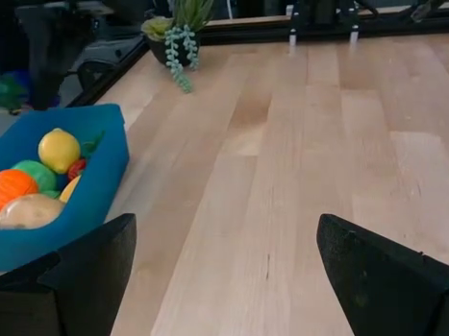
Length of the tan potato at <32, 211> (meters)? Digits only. 0.048
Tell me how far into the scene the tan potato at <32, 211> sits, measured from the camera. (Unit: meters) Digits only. 0.242
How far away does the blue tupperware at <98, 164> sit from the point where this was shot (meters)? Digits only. 0.293
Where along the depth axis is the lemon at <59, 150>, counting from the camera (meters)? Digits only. 0.337
